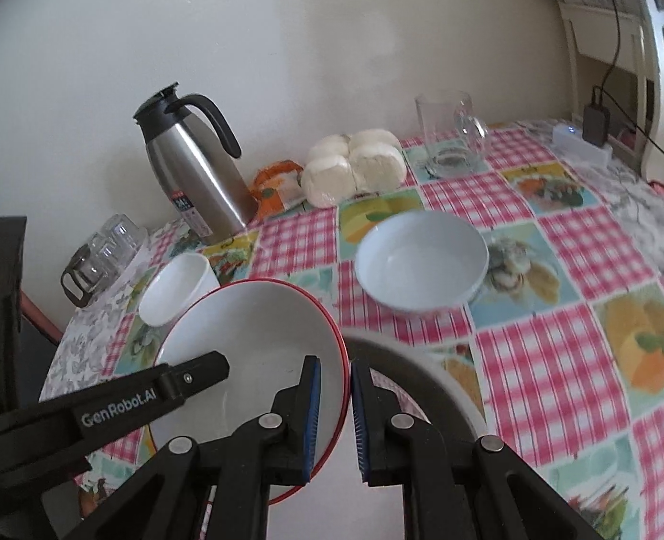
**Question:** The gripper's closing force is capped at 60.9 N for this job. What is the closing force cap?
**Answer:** 60.9 N

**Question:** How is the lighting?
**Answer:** The lighting is soft and somewhat dim, but the objects are still clearly visible.

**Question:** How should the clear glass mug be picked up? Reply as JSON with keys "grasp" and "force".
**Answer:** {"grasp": "by the handle, keeping it upright", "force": "gentle"}

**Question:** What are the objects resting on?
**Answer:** A table with a patterned, checkered tablecloth

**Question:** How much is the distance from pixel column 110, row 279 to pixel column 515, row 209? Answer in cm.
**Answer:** That's roughly 78.5 cm.

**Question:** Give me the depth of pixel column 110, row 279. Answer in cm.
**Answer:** The camera is 54.5 cm from pixel column 110, row 279.

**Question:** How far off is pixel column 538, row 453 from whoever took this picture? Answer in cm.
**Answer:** Looks like 14.0 cm.

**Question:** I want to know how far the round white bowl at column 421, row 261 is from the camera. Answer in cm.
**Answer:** 26.0 cm.

